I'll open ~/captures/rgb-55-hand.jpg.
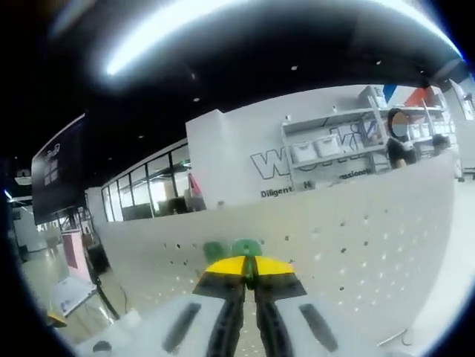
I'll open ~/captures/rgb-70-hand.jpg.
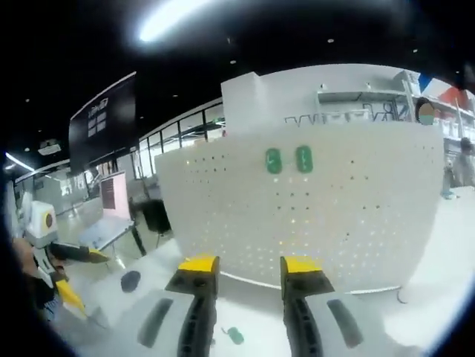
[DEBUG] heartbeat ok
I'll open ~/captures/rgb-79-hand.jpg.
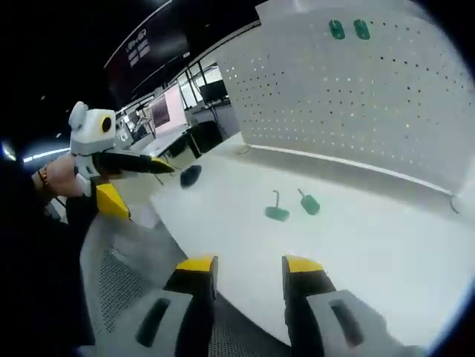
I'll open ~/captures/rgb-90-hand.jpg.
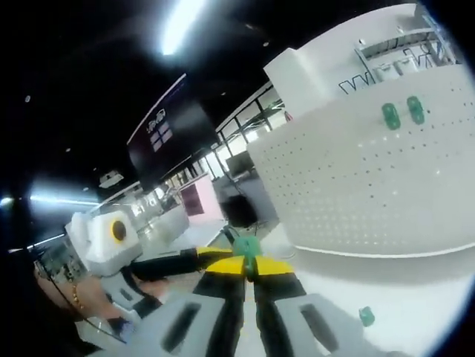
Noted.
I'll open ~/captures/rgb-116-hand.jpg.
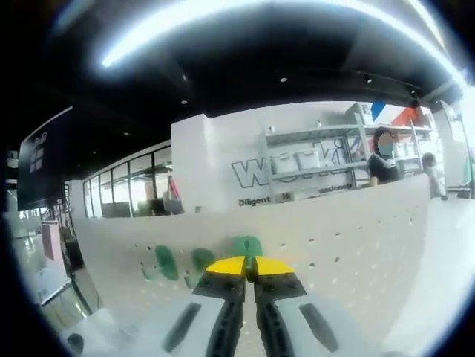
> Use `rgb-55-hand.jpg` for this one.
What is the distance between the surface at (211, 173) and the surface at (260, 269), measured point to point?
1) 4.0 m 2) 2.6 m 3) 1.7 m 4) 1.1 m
2
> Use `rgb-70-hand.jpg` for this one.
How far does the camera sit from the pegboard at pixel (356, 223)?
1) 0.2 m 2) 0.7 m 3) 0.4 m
1
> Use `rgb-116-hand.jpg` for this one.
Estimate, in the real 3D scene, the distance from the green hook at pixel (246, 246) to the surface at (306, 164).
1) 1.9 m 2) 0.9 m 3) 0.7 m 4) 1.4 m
1
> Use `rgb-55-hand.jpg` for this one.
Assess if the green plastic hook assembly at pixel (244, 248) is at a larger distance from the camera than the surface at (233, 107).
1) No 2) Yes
1
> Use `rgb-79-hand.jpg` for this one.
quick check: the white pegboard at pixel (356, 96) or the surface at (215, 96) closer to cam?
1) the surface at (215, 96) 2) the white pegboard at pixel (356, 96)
2
